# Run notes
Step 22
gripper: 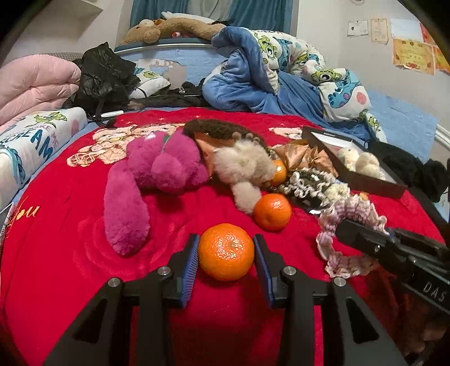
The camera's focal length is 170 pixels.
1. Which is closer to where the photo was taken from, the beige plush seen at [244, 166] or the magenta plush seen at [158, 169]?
the magenta plush
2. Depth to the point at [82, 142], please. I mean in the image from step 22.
322 millimeters
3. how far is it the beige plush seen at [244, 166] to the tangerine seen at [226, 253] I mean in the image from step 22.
112 millimeters
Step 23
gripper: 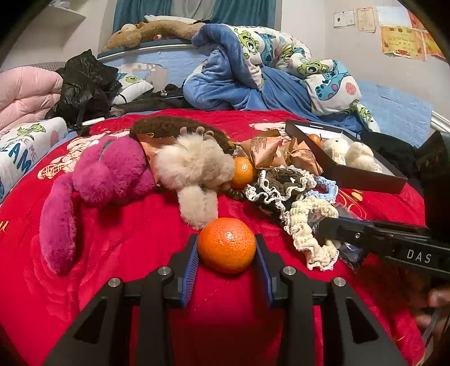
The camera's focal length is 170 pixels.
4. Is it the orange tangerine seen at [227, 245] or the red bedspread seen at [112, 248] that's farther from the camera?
the red bedspread
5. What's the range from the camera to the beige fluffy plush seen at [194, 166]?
147 millimeters
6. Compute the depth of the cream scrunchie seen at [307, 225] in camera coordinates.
129 millimeters
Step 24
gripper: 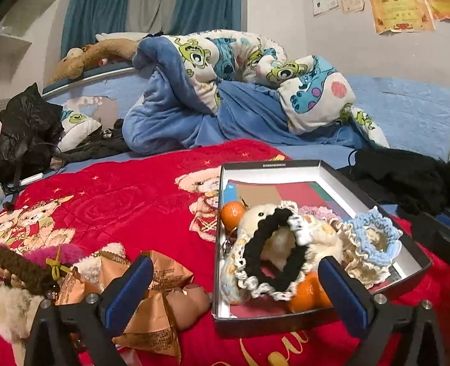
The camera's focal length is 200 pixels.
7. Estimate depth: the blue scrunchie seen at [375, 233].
145 millimeters
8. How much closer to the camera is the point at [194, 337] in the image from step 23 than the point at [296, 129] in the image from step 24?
706 millimeters
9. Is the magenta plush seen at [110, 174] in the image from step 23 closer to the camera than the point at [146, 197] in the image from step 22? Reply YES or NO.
YES
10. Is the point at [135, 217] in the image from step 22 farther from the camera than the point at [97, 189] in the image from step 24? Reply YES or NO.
NO
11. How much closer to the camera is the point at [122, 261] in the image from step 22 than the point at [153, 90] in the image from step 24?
576 millimeters
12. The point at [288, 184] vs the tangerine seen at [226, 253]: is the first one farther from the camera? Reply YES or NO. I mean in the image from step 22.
YES
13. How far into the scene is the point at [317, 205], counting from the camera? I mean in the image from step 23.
142 millimeters
